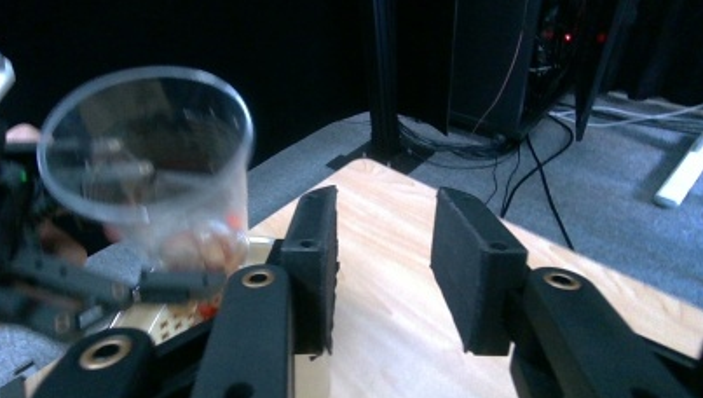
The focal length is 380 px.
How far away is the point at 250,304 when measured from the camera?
62mm

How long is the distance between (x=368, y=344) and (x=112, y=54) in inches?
41.49

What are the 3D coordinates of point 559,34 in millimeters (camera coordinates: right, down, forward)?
(901, -716, 1648)

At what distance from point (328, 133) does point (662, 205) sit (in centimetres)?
139.0

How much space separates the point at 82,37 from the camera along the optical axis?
0.944 metres

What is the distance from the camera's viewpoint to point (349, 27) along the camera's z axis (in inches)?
57.67

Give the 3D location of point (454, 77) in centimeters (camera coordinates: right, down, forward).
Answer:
(40.2, -47.4, 148.8)

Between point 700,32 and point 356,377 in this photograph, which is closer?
point 356,377

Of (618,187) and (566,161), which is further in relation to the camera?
(566,161)

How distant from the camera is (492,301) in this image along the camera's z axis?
77mm

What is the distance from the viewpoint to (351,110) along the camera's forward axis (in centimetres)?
167.6

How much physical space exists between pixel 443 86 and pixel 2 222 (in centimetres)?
136.7

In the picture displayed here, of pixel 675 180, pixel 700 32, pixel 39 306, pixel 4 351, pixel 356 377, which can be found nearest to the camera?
pixel 39 306

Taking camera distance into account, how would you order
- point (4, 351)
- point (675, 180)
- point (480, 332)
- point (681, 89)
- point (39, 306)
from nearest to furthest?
point (480, 332) < point (39, 306) < point (4, 351) < point (675, 180) < point (681, 89)

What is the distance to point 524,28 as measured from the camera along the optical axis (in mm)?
1208

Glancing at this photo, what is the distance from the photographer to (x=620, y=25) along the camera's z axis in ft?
3.796

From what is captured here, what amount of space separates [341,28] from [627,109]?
4.427 feet

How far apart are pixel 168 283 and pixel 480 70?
142.9 centimetres

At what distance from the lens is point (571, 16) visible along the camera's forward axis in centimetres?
159.8

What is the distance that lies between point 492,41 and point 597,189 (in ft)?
2.164

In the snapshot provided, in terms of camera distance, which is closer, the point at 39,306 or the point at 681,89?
the point at 39,306

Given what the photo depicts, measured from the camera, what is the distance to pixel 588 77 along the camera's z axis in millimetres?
1400

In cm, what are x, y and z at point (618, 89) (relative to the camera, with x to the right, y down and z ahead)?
(127.9, -52.3, 181.9)
